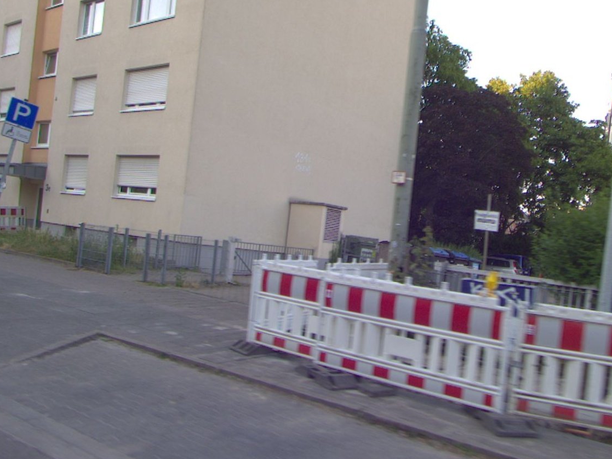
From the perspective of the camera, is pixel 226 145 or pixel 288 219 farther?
pixel 288 219

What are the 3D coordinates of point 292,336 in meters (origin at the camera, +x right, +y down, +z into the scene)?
(-0.17, 1.49, 7.86)

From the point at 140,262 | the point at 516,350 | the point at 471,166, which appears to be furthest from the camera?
the point at 471,166

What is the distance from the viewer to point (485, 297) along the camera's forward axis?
7982 mm

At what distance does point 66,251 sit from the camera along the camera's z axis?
1627 centimetres

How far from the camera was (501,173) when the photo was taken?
2501 centimetres

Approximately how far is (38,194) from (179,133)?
33.9 feet

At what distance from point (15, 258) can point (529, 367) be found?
14171 mm

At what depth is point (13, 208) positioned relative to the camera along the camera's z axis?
23.5m

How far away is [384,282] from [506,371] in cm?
239

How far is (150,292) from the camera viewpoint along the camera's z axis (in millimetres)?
11742

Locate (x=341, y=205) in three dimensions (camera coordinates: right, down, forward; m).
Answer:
(1.51, -0.95, 22.12)

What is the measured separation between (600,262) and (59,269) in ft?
41.0

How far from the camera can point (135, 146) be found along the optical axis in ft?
60.7

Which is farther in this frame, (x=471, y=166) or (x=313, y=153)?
(x=471, y=166)

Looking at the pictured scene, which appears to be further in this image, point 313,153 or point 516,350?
point 313,153

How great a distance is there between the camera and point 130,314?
881cm

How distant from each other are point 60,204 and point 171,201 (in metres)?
6.74

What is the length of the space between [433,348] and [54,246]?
1375 cm

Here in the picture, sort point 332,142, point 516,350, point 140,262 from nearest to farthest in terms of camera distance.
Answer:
point 516,350, point 140,262, point 332,142

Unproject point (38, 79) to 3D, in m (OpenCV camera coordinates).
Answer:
(-10.79, -5.86, 24.03)

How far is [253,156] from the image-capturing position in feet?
60.6

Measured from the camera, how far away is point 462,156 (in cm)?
2424
